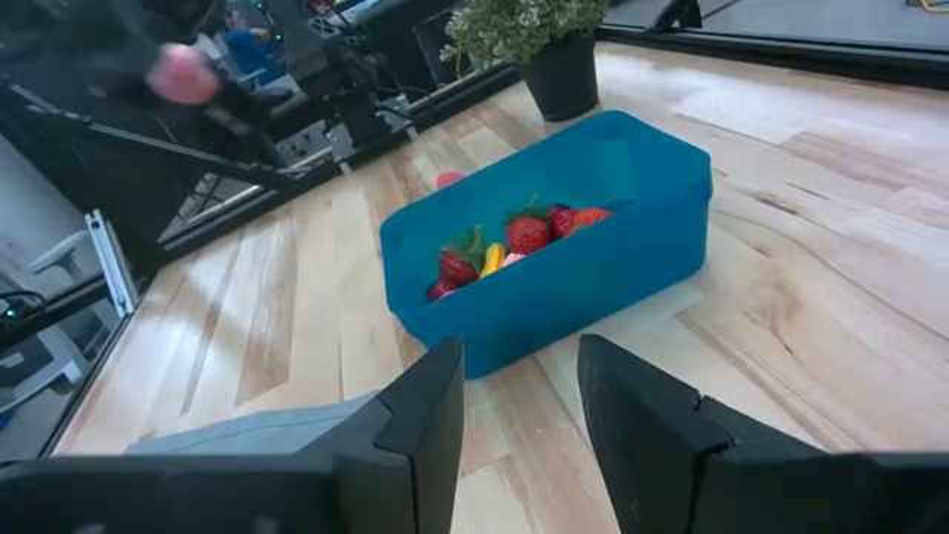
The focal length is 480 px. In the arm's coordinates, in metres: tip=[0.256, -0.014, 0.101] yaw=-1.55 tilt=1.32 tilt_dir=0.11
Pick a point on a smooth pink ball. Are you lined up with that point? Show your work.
Smooth pink ball: at (183, 80)
Going straight down, the gripper lands: below the picture
Error right in the picture ≈ -0.182 m
Error up in the picture ≈ 0.233 m
Picture right, in the arm's axes = (cos(yaw), sin(yaw)) = (cos(-1.55), sin(-1.55)) = (0.021, -1.000)
Picture up, in the arm's axes = (-sin(yaw), cos(yaw)) = (1.000, 0.021)
Move = error right × picture right + error up × picture up = -0.182 × (0.021, -1.000) + 0.233 × (1.000, 0.021) = (0.229, 0.187) m
Target = tip + move = (0.256, -0.014) + (0.229, 0.187) = (0.485, 0.173) m
Length of the move = √(0.229² + 0.187²) = 0.296 m
Lined up (within 0.02 m)? 0.296 ≥ 0.02, so no
